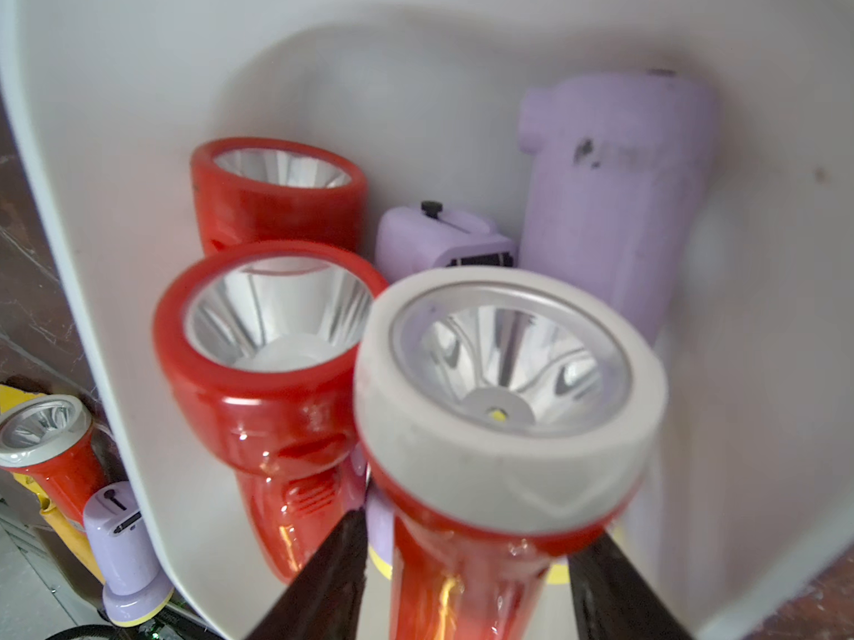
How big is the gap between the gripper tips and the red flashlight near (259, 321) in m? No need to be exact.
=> 0.07 metres
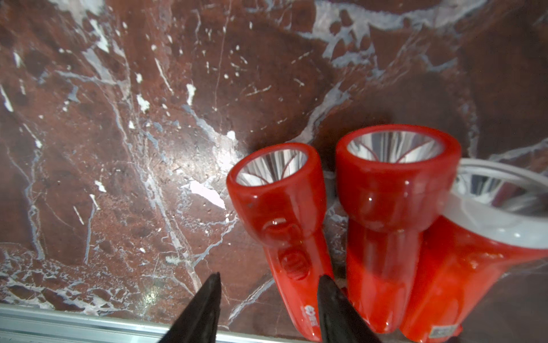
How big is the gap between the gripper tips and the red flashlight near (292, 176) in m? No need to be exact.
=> 0.05 metres
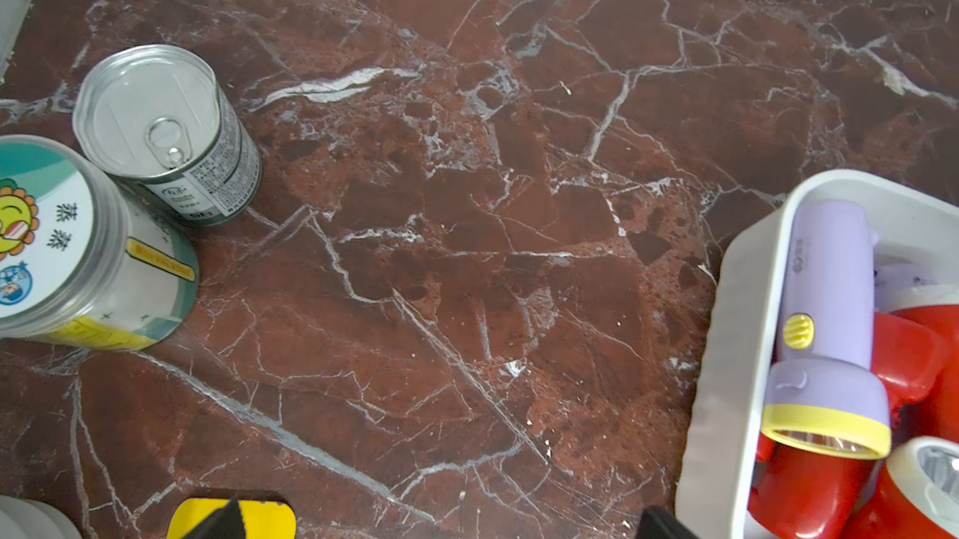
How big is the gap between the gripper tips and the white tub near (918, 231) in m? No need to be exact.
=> 0.35 metres
